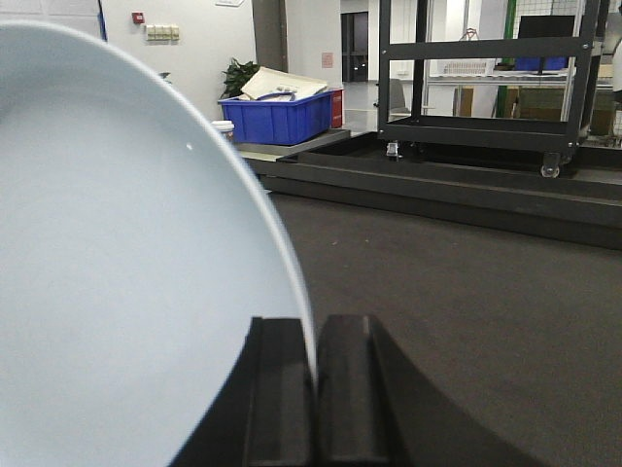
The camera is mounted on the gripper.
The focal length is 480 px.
From the lens, the spot at pixel (120, 260) is about 15 centimeters away.
The photo places the white plate at (127, 244) at a depth of 15 centimeters.
From the lens, the blue bin at (277, 117) is about 172 centimeters away.
The spot at pixel (419, 211) is at a depth of 102 centimeters.
Looking through the camera, the spot at pixel (569, 269) is about 77 centimeters away.
Taking depth into account, the blue bin at (277, 117) and the white plate at (127, 244) are 161 centimeters apart.
The estimated depth of the spot at pixel (588, 399) from the camera is 51 centimeters.
In the depth comparison of the spot at pixel (464, 255) and the spot at pixel (232, 410), the closer one is the spot at pixel (232, 410).
